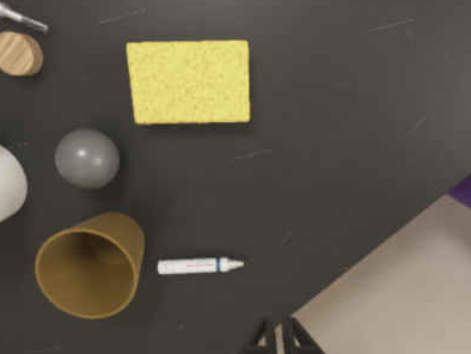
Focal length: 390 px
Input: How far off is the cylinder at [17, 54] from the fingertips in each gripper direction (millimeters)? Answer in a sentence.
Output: Travel 220 millimeters left, 83 millimeters up and 273 millimeters forward.
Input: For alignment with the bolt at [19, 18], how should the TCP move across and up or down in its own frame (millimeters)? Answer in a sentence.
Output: Move 218 millimeters left and 112 millimeters up.
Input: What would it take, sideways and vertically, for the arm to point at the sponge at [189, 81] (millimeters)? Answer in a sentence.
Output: Shift it 66 millimeters left and 60 millimeters up.
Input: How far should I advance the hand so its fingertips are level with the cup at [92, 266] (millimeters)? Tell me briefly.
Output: Close to 263 millimeters.
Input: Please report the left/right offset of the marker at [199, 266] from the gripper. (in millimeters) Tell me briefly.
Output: Estimate: 68 millimeters left.
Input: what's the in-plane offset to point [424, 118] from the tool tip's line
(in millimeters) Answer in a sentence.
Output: That's 164 millimeters right and 22 millimeters up.
